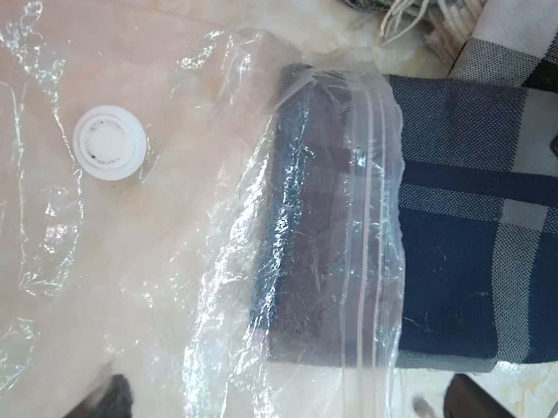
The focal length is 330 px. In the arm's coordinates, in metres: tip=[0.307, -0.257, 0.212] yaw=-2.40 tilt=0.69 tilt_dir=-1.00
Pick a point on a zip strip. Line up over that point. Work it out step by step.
Zip strip: at (371, 219)
Spot straight below the gripper: (262, 319)
Error right in the picture ≈ 0.057 m
Error up in the picture ≈ 0.059 m
Picture right, in the arm's axes = (cos(yaw), sin(yaw)) = (cos(-2.40), sin(-2.40)) = (-0.737, -0.675)
Picture up, in the arm's axes = (-sin(yaw), cos(yaw)) = (0.675, -0.737)
Move = error right * picture right + error up * picture up = 0.057 * (-0.737, -0.675) + 0.059 * (0.675, -0.737) = (-0.002, -0.082) m
New position = tip + move = (0.307, -0.257) + (-0.002, -0.082) = (0.305, -0.339) m
Distance to move = sqrt((-0.002)^2 + (-0.082)^2) = 0.082 m
Lined up before moving (within 0.02 m)? 0.082 >= 0.02, so no
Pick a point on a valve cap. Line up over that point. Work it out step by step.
Valve cap: at (109, 147)
Spot straight below the gripper: (262, 319)
Error right in the picture ≈ -0.125 m
Error up in the picture ≈ 0.127 m
Picture right, in the arm's axes = (cos(yaw), sin(yaw)) = (cos(-2.40), sin(-2.40)) = (-0.737, -0.675)
Picture up, in the arm's axes = (-sin(yaw), cos(yaw)) = (0.675, -0.737)
Move = error right * picture right + error up * picture up = -0.125 * (-0.737, -0.675) + 0.127 * (0.675, -0.737) = (0.178, -0.009) m
New position = tip + move = (0.307, -0.257) + (0.178, -0.009) = (0.485, -0.266) m
Distance to move = sqrt(0.178^2 + (-0.009)^2) = 0.178 m
Lined up before moving (within 0.02 m)? 0.178 >= 0.02, so no
